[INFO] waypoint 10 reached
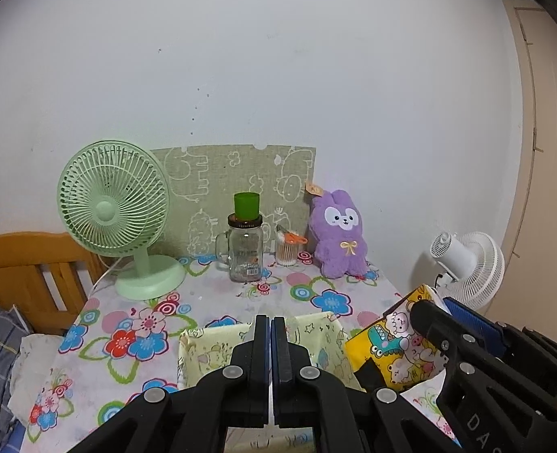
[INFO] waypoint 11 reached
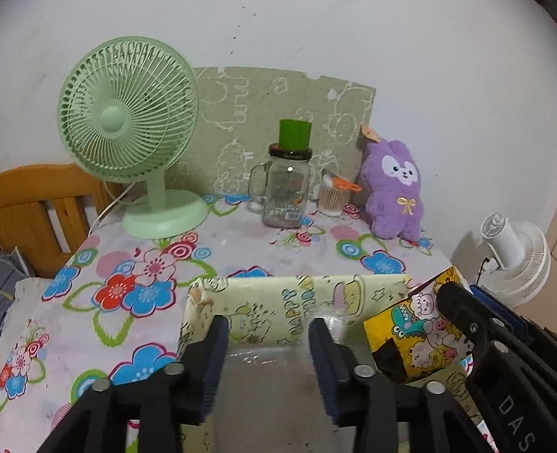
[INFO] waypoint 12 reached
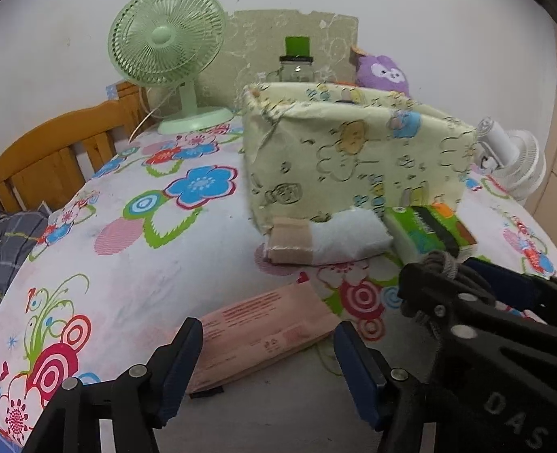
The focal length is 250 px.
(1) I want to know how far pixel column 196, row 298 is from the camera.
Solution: 145 mm.
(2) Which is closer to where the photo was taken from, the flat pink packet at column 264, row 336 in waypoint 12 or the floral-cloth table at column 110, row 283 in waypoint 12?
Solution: The flat pink packet.
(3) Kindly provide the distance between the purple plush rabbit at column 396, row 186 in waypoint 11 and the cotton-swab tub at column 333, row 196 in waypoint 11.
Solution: 127 mm.
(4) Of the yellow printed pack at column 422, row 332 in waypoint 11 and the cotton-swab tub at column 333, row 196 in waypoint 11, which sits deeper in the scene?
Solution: The cotton-swab tub.
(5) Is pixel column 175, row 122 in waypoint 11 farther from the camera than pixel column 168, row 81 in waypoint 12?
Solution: No.
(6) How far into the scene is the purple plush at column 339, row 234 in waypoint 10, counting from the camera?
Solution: 559 mm.
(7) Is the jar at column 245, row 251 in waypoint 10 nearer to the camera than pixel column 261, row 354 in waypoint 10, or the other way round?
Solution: Pixel column 261, row 354 in waypoint 10.
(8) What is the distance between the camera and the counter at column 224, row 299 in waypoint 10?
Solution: 466 mm.
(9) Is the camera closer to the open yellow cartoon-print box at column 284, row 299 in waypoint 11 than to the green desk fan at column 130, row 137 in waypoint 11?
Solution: Yes.
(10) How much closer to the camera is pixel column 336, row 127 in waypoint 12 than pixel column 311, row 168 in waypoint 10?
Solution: 477 mm.
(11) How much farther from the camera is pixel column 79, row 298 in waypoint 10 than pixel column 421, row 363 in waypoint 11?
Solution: 442 mm.
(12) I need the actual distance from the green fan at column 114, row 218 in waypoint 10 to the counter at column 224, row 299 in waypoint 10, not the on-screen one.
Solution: 258 mm.
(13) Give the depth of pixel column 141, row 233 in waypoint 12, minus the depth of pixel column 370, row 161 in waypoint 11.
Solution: -271 mm.
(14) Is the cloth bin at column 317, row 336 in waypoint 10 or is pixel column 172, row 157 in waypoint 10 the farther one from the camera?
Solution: Pixel column 172, row 157 in waypoint 10.
